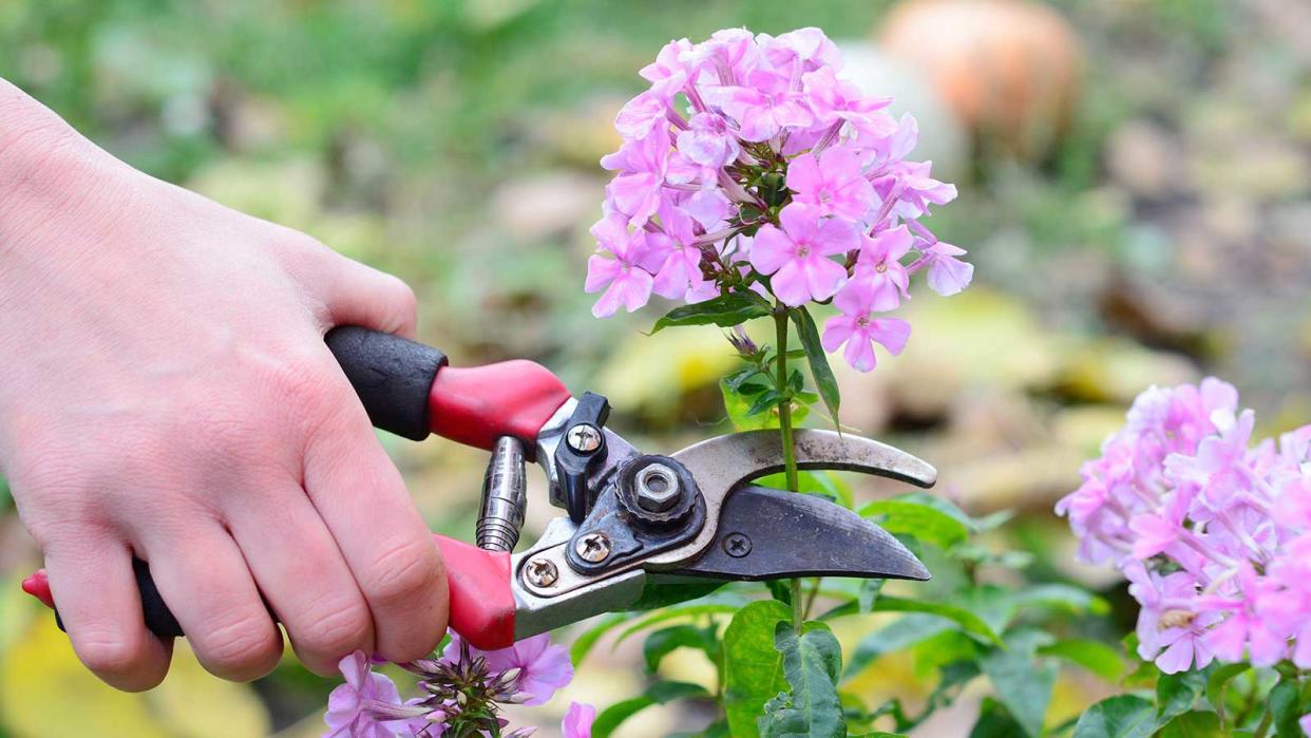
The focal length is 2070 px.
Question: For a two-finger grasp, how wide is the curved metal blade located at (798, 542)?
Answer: 0.019 m.

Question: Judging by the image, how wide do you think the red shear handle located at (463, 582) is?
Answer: 0.023 m.

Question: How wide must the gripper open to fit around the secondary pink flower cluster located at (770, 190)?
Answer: 0.083 m.

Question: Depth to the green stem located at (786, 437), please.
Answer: 0.476 m.

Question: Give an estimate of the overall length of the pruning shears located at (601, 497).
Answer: 0.210 m.

